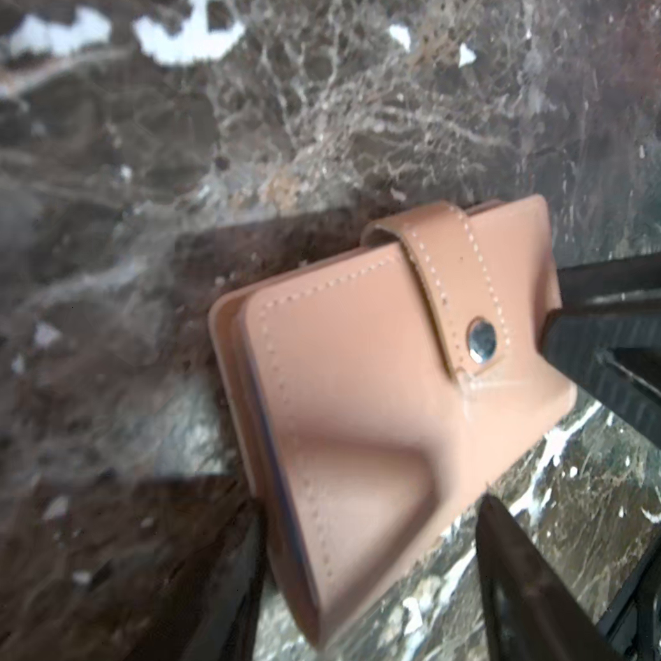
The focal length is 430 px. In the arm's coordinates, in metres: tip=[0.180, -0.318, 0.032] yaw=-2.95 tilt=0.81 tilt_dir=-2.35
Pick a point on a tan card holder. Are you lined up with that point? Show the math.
Tan card holder: at (385, 416)
Spot straight below the gripper: (366, 519)
Gap right in the picture ≈ -0.001 m
Gap up in the picture ≈ 0.024 m
Picture right, in the arm's axes = (cos(yaw), sin(yaw)) = (cos(-2.95), sin(-2.95)) = (-0.982, -0.190)
Picture up, in the arm's axes = (-sin(yaw), cos(yaw)) = (0.190, -0.982)
Move = gap right × picture right + gap up × picture up = -0.001 × (-0.982, -0.190) + 0.024 × (0.190, -0.982) = (0.006, -0.023) m
Goal = tip + move = (0.180, -0.318) + (0.006, -0.023) = (0.186, -0.341) m
Distance to move = √(0.006² + (-0.023)²) = 0.024 m
Lined up (within 0.02 m)? 0.024 ≥ 0.02, so no
